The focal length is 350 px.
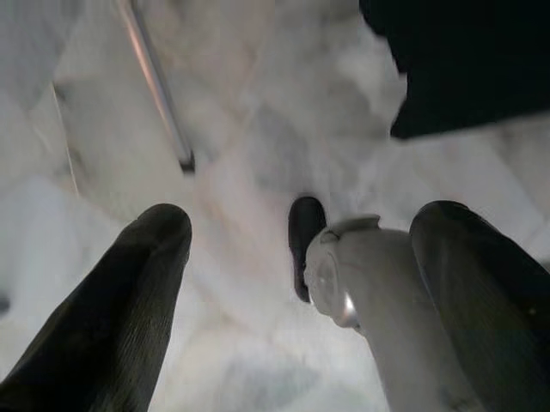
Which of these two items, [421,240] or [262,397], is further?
[262,397]

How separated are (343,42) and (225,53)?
7.96 inches

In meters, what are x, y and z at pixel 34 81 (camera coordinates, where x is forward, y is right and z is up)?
(0.590, -0.418, 0.218)

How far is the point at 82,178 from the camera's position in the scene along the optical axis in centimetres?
60.9

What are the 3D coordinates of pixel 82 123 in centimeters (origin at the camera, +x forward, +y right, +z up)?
(59.7, -34.0, 14.8)

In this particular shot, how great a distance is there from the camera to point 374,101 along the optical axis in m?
0.602

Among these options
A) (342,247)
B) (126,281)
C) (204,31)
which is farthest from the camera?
(204,31)

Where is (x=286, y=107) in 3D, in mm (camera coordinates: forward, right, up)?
(602, 15, 174)

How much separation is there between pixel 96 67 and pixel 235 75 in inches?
9.31

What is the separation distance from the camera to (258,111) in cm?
60.1

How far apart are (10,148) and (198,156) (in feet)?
1.086

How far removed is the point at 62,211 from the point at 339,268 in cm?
55.8

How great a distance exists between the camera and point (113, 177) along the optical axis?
608mm

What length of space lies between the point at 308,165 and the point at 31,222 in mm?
507

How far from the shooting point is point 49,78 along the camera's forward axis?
1.933 ft

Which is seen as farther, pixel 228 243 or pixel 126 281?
pixel 228 243

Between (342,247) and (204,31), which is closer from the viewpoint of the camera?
(342,247)

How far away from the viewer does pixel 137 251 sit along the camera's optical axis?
0.236ft

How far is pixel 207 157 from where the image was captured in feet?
1.991

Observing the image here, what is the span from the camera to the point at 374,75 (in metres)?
0.598

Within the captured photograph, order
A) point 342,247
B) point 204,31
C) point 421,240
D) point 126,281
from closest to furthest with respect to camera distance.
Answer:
point 126,281
point 421,240
point 342,247
point 204,31

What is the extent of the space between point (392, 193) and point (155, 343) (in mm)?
595

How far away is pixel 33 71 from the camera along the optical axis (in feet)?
1.929
